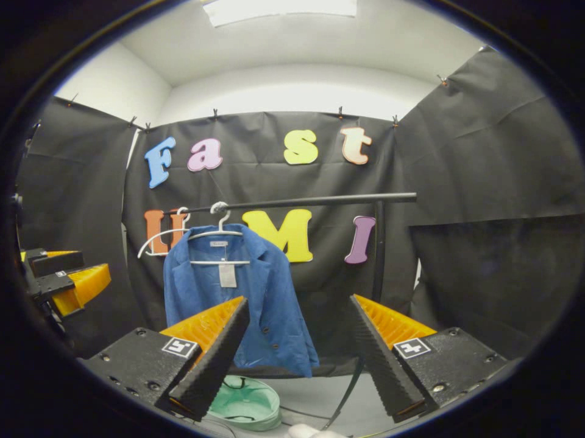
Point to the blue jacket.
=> (267, 292)
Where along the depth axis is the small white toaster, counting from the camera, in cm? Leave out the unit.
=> Not in frame
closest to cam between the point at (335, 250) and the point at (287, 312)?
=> point at (287, 312)
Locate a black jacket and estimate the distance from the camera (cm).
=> No black jacket in this image
